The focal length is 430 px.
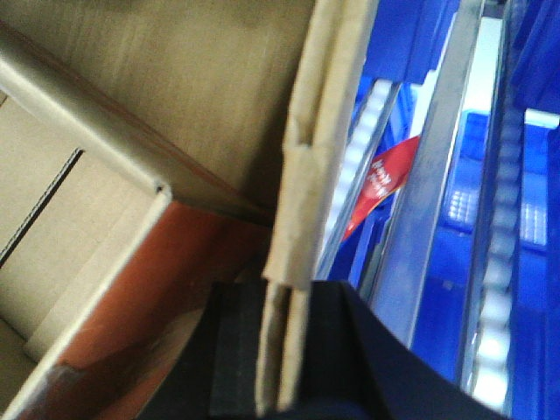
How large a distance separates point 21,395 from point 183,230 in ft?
0.189

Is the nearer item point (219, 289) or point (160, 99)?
point (219, 289)

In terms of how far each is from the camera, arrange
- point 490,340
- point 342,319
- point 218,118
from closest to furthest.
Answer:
point 342,319, point 218,118, point 490,340

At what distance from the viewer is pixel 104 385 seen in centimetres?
13.9

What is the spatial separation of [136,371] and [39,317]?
5.78 inches

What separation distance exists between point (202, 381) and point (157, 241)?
0.049 m

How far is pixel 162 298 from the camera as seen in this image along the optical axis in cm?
13.8

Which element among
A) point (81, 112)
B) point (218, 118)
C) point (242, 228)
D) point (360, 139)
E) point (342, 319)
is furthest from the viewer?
point (360, 139)

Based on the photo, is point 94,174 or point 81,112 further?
point 94,174

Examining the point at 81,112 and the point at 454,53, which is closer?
the point at 81,112

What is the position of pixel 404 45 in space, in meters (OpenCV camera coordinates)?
(0.163, -0.196, 0.567)

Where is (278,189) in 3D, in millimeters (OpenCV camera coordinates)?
(-1, -4, 260)

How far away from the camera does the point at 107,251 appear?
26.7 centimetres

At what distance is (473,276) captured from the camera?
0.413m

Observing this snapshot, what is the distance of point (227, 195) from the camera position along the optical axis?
16.6 cm

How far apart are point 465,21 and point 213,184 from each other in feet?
1.866

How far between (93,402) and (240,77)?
0.641ft

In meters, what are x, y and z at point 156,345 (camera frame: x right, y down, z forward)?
(-0.045, 0.055, 0.158)

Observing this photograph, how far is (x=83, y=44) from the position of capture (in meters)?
0.290

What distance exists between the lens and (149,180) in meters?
0.116

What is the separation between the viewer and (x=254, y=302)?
95 mm

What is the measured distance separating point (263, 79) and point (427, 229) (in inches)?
8.43

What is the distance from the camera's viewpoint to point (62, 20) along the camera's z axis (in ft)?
0.961
